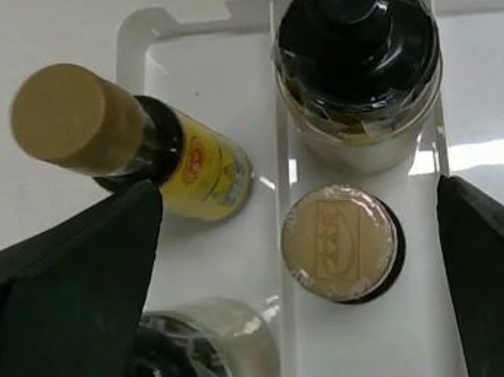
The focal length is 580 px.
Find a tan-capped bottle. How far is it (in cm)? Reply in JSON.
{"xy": [343, 245], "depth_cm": 13.7}
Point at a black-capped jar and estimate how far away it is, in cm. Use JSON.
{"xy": [359, 63], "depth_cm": 18.1}
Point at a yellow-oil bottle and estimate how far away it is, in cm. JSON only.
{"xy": [134, 145], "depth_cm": 17.1}
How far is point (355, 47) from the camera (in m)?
0.174
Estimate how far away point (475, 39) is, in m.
0.304
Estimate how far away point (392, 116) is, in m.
0.200
